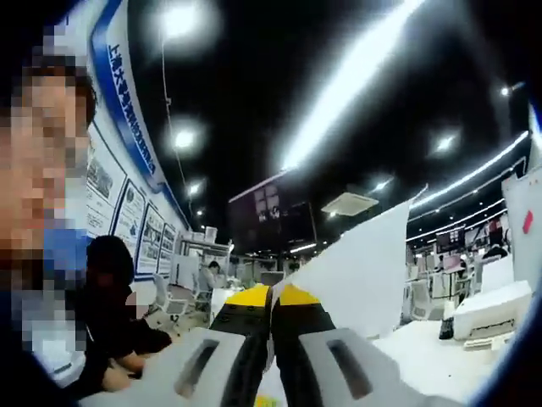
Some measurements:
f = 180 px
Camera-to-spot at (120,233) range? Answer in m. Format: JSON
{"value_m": 1.68}
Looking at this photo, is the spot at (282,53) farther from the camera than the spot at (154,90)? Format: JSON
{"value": false}
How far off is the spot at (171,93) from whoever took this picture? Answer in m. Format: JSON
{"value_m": 1.68}
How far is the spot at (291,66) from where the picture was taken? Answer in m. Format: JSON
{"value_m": 1.42}
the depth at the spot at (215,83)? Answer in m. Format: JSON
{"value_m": 1.65}
